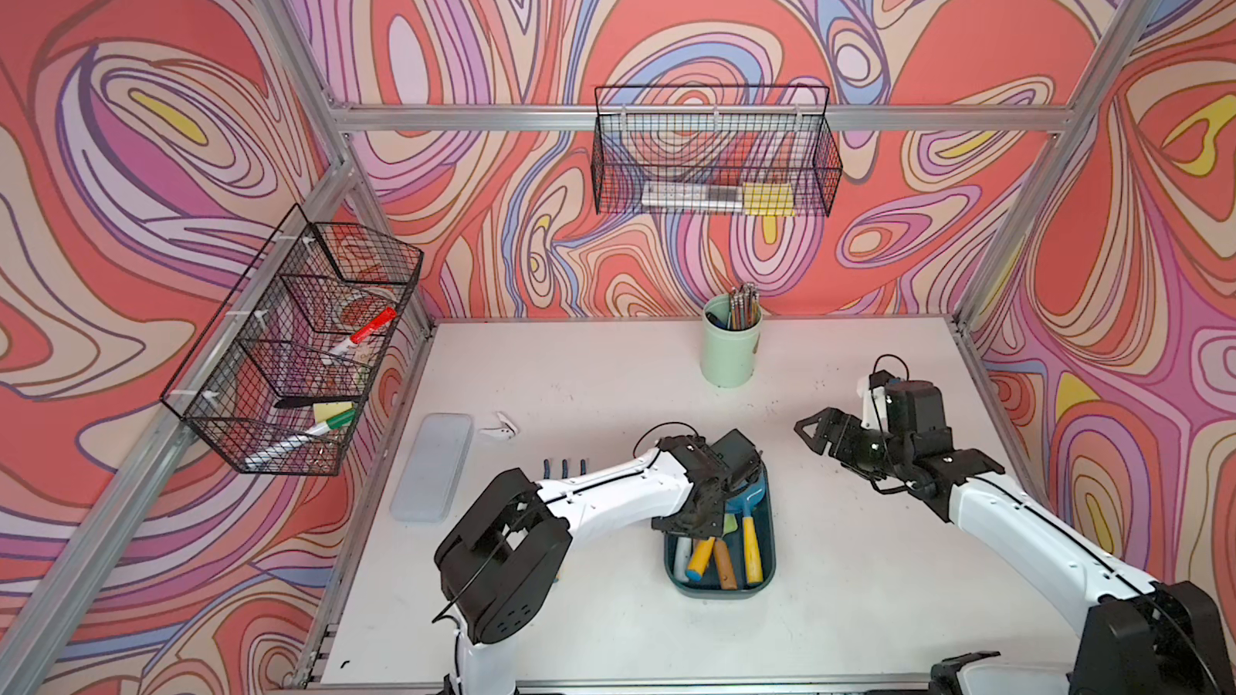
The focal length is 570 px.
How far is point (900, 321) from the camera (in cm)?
127.6
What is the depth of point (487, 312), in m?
1.25
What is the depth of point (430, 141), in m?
0.96
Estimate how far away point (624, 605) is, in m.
0.85
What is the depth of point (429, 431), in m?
1.03
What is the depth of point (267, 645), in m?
0.78
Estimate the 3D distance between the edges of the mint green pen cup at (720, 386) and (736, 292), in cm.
19.8
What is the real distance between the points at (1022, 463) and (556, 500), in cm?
94.5
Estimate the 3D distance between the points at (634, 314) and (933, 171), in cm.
64.9
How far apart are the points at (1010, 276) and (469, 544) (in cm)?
110.4
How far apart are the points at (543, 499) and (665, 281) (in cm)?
77.4
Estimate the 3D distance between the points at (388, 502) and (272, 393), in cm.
27.6
